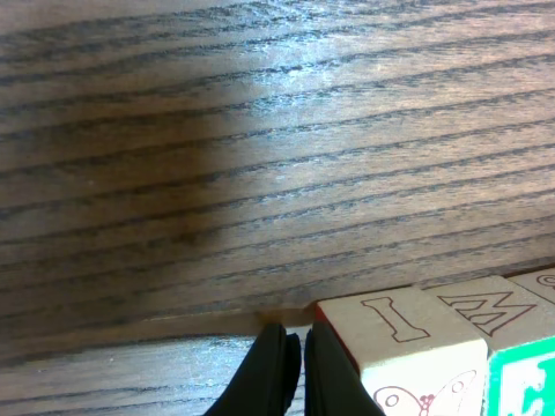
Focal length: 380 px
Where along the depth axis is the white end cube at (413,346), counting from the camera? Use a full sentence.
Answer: Looking through the camera, the white end cube at (413,346) is about 3.2 in away.
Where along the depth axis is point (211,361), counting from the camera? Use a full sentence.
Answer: Looking through the camera, point (211,361) is about 3.9 in away.
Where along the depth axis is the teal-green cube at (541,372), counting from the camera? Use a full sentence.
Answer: Looking through the camera, the teal-green cube at (541,372) is about 3.3 in away.
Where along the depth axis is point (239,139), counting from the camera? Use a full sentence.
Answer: Looking through the camera, point (239,139) is about 3.5 in away.
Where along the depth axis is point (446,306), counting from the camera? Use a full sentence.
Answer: Looking through the camera, point (446,306) is about 3.9 in away.
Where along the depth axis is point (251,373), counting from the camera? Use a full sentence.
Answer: Looking through the camera, point (251,373) is about 2.6 in away.
